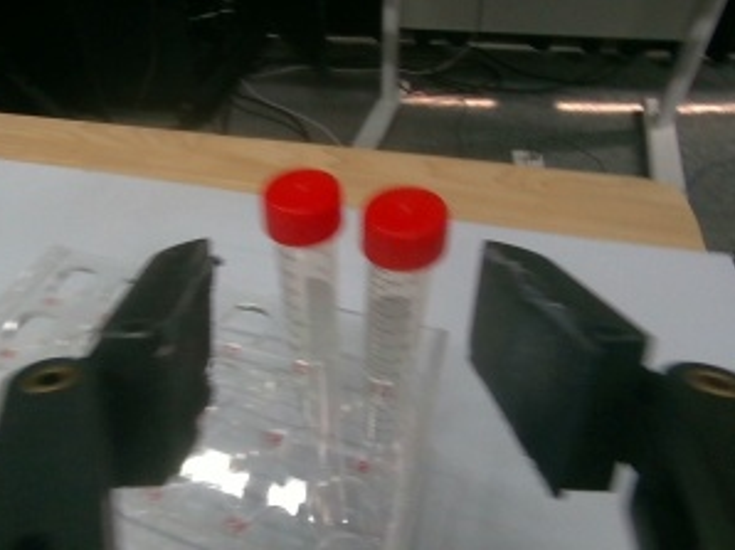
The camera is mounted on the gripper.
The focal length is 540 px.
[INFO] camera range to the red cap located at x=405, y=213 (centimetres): 12.5
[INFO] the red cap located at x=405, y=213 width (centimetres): 1.8
